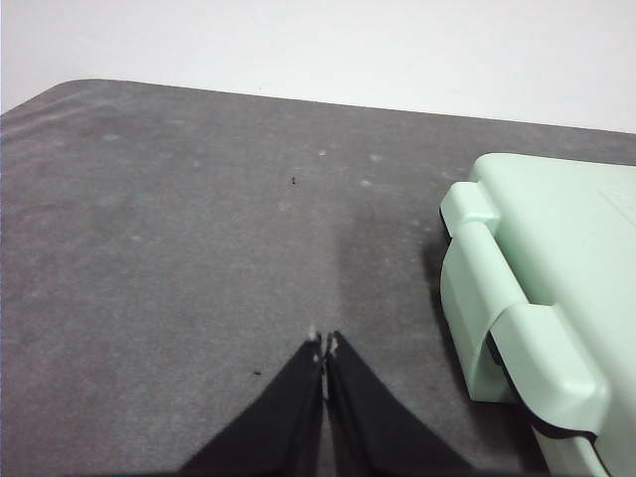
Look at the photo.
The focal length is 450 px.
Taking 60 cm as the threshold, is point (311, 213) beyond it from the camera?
Nope

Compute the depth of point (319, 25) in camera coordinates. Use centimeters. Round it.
Somewhere near 62 cm.

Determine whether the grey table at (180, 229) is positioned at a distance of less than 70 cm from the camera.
Yep

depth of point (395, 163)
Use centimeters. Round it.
Approximately 52 cm.

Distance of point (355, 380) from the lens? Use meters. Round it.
Point (355, 380) sits about 0.09 m away.

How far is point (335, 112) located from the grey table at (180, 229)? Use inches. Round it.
Just about 14 in.

